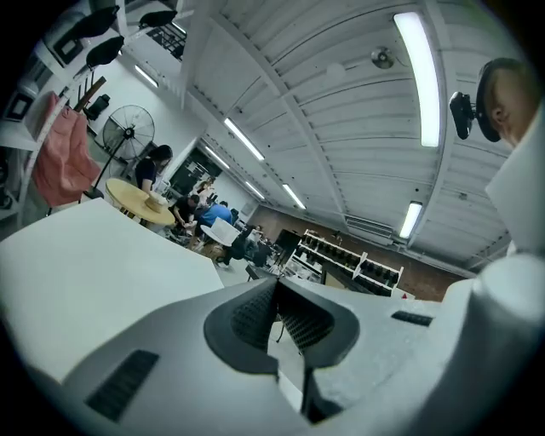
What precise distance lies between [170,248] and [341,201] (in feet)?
11.337

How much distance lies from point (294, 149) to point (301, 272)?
130.58 inches

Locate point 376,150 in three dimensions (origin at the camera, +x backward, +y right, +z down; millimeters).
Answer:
(-1479, 1517, -976)

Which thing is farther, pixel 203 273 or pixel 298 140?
pixel 298 140

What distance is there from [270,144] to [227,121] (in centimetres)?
112.1

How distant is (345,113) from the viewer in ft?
4.362

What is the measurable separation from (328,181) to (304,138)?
1.071 metres

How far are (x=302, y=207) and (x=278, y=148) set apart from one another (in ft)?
6.735

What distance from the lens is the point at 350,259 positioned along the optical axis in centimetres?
306.7

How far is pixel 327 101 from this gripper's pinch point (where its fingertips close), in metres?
2.124

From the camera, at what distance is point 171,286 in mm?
281

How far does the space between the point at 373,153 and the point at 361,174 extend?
0.532m

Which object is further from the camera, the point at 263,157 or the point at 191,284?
the point at 263,157

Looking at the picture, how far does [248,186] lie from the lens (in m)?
4.969

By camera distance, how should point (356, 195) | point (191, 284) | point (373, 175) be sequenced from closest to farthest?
point (191, 284), point (373, 175), point (356, 195)

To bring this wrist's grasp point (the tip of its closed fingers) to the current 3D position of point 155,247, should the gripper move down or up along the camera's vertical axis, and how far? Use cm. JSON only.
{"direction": "down", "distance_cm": 6.2}

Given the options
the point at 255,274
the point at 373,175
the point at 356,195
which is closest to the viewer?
the point at 255,274

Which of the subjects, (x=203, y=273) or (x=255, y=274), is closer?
(x=203, y=273)

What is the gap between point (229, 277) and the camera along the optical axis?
85.71 inches

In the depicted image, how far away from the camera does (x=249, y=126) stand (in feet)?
8.719

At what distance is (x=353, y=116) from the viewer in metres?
1.285

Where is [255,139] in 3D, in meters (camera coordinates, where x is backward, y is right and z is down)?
(-3.012, -0.485, -1.988)

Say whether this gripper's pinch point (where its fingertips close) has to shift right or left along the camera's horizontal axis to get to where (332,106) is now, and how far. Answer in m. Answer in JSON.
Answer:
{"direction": "right", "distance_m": 0.784}

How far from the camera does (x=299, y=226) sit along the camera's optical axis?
4.808 metres

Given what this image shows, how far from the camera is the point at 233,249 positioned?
2.457 metres

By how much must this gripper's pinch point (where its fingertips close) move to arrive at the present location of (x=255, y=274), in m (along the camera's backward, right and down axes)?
(-1.091, -0.185, 0.523)

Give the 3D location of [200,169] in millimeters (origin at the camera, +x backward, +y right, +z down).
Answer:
(-4646, -2971, -1921)
